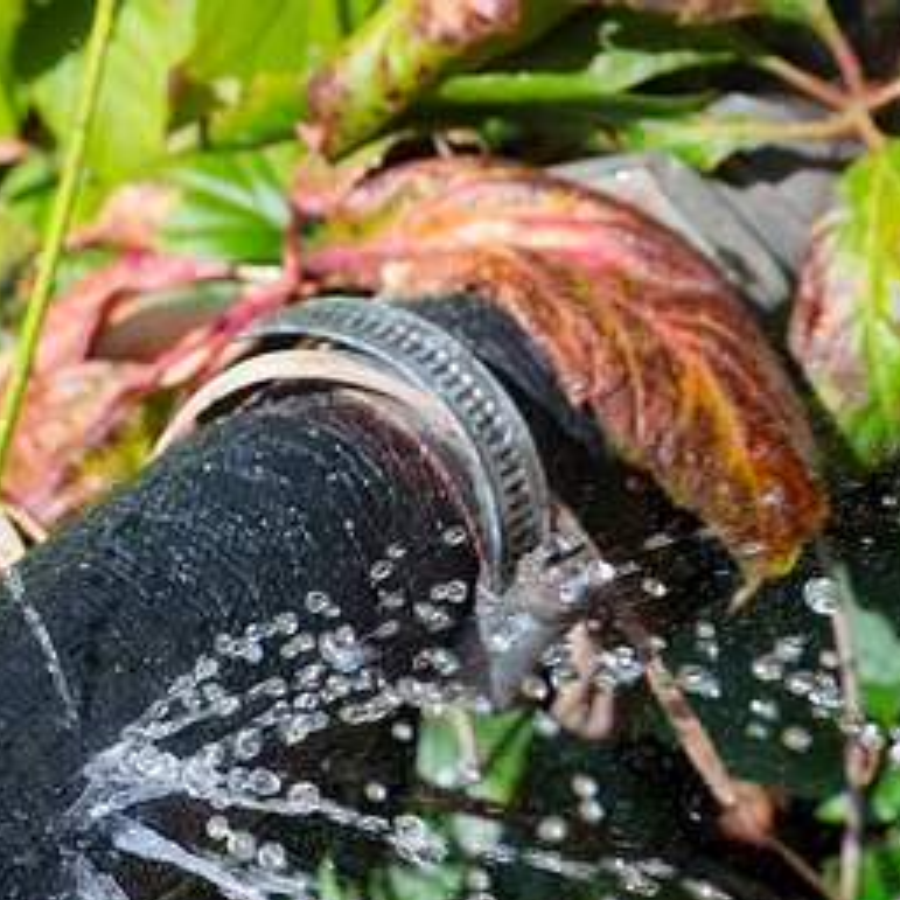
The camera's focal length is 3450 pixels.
**Question:** Depth reading at the thin twig at [730, 786]?
1: 965 mm 2: 463 mm
**Answer:** 2

**Question:** i need the depth for the screw on hose clamp
1: 870 mm 2: 410 mm 3: 194 mm
**Answer:** 2

**Question:** Now find how far the thin twig at [730, 786] is from the screw on hose clamp at [460, 439].
1: 78 mm 2: 362 mm 3: 168 mm 4: 779 mm
**Answer:** 1

